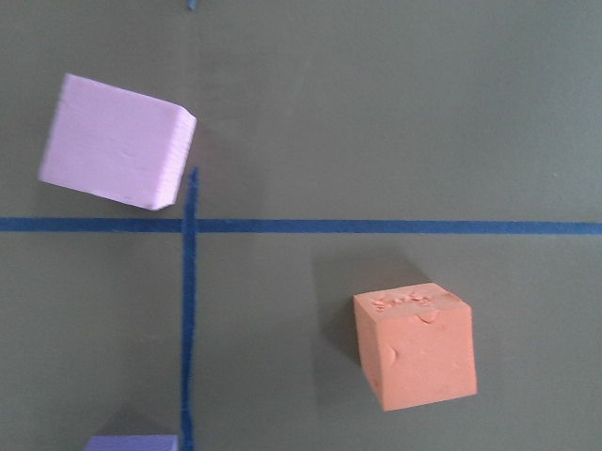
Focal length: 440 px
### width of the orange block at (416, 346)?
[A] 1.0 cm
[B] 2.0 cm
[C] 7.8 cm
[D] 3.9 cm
C

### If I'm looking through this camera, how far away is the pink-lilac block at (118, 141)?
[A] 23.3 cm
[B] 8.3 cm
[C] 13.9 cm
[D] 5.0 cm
A

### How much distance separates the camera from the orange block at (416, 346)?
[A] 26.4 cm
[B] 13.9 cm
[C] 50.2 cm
A

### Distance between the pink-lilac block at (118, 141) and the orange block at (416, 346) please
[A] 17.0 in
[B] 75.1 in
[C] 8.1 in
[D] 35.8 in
C

